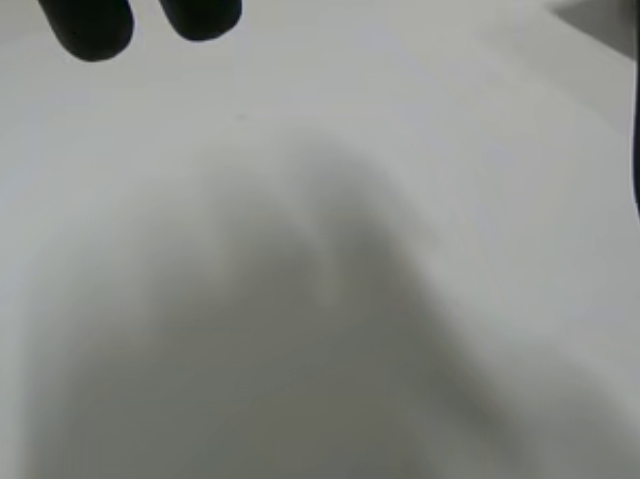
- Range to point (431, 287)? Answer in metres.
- ~0.266m
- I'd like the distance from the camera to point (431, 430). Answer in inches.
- ~8.9in
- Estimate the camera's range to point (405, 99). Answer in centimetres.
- ~35.6cm
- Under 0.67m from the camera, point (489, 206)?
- yes
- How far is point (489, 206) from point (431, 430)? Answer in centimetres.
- ~9.2cm
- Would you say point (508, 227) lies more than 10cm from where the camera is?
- yes
